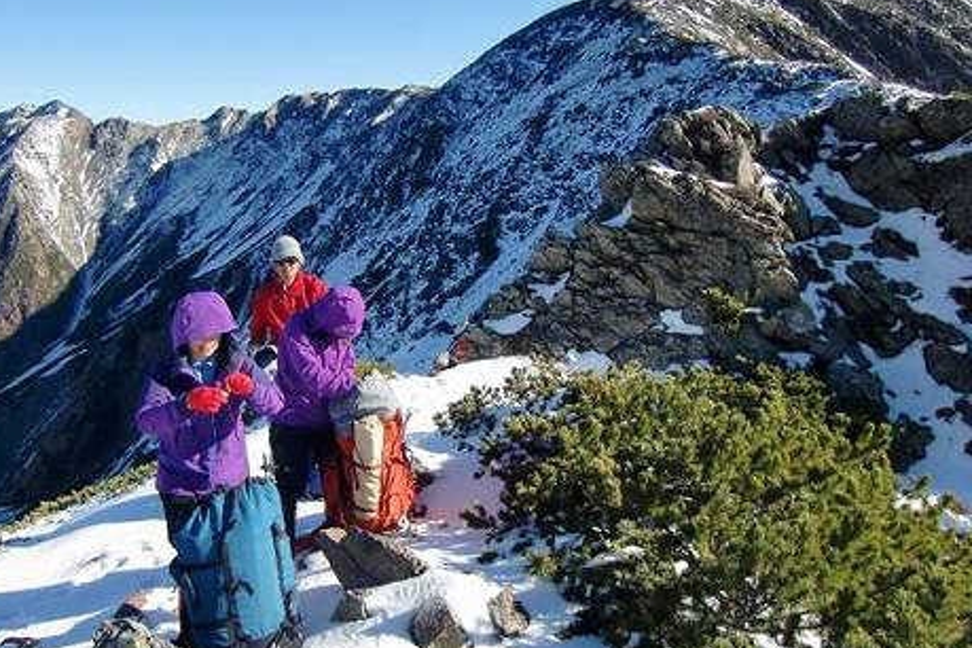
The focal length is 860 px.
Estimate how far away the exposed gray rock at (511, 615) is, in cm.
548.4
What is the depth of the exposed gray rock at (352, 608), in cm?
565.2
